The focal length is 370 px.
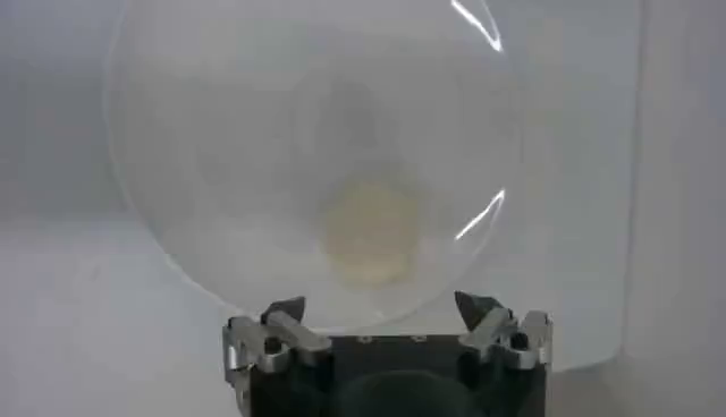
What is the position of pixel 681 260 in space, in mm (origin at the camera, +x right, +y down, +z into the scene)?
(313, 46, 362)

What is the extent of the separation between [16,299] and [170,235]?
0.339 ft

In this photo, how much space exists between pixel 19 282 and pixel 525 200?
405 millimetres

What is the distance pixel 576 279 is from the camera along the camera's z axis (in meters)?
0.394

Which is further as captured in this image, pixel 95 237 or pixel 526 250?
pixel 526 250

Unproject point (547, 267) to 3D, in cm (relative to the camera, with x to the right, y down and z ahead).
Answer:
(18.8, 5.6, 38.0)

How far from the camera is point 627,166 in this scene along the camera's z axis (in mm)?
402

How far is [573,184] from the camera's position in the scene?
380mm

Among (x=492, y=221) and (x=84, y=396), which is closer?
(x=84, y=396)

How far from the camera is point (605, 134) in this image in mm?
387

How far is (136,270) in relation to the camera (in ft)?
0.855

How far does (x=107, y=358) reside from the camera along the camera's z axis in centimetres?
25.9

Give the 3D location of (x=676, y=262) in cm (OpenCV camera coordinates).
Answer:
(31.2, 4.9, 36.6)

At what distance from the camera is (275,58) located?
0.274 meters

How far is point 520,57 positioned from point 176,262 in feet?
1.127

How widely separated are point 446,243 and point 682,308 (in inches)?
9.93

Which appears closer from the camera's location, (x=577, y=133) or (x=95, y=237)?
(x=95, y=237)

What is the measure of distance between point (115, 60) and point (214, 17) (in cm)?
7.1

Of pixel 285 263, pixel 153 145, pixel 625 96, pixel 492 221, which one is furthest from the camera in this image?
pixel 625 96

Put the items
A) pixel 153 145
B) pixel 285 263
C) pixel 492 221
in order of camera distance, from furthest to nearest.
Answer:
pixel 492 221 > pixel 285 263 > pixel 153 145

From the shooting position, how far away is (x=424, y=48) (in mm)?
305

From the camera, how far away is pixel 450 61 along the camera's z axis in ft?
1.017

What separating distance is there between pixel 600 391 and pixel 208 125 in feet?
1.723
